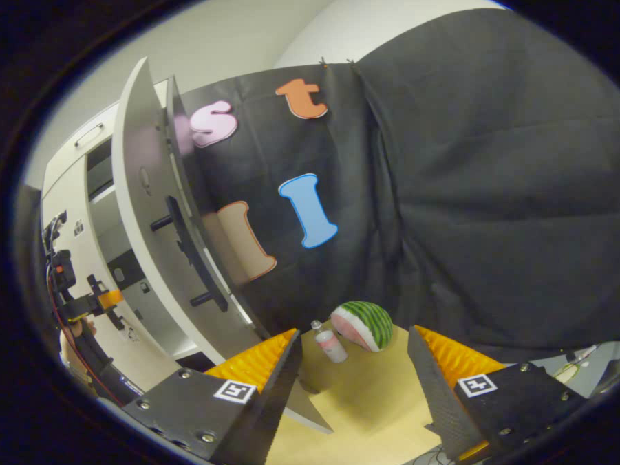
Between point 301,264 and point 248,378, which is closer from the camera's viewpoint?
point 248,378

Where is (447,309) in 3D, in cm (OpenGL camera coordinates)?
(69.0, -45.0, -91.0)

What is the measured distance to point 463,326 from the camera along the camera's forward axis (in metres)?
0.854

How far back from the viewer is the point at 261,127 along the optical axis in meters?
0.701

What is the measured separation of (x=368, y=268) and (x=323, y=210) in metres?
0.401

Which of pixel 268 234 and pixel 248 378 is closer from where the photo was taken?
pixel 248 378

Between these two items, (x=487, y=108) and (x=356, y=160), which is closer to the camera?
(x=487, y=108)

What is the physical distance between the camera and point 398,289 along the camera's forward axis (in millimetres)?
1117

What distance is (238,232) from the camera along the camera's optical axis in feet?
2.567

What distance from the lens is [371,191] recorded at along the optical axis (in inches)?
36.15

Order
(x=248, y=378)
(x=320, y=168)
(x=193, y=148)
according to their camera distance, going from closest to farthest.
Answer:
(x=248, y=378) → (x=193, y=148) → (x=320, y=168)

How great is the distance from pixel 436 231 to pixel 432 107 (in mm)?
575

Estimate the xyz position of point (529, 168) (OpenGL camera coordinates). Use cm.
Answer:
(61.8, 23.2, -37.5)

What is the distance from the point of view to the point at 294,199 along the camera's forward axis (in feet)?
2.676

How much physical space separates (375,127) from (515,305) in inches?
42.21

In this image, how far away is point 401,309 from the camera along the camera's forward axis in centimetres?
115.6

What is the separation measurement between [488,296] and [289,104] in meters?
1.214

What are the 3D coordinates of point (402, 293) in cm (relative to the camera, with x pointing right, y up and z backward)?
(51.0, -39.1, -112.3)

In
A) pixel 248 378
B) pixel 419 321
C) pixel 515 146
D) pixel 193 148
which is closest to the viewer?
pixel 248 378

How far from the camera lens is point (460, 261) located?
767 millimetres

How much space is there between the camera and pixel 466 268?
752mm

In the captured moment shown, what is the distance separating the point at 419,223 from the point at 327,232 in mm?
406

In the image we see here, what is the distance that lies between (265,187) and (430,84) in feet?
2.433
